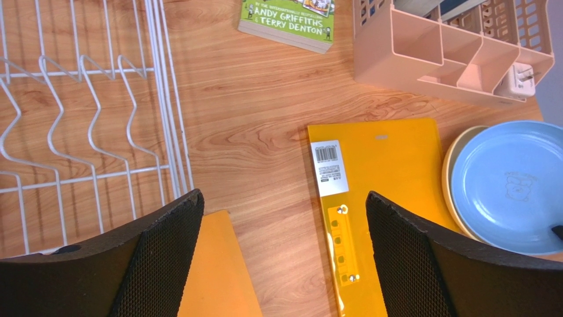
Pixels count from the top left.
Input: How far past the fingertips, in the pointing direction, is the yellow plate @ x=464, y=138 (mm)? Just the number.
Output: 243
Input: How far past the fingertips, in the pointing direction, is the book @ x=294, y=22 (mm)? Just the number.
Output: 308
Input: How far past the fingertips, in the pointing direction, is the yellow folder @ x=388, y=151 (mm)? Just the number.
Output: 206
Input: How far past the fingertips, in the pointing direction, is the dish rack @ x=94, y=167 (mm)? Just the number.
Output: 106
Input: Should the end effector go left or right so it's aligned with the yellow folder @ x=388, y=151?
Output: right
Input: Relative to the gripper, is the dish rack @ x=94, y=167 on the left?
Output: yep
